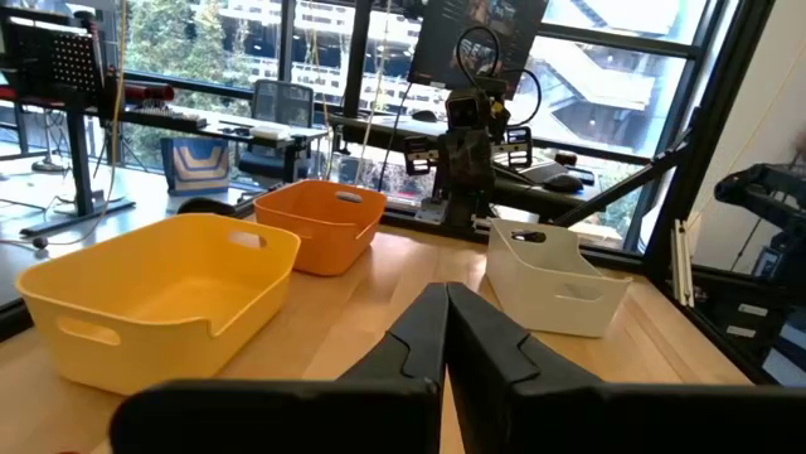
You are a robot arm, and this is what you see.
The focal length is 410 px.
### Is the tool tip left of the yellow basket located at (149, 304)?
No.

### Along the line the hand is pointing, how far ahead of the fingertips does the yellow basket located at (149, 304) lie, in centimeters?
25.2 centimeters from the fingertips.

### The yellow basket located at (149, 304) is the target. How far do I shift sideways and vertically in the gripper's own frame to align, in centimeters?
Go 26.5 centimeters left and 14.8 centimeters down.

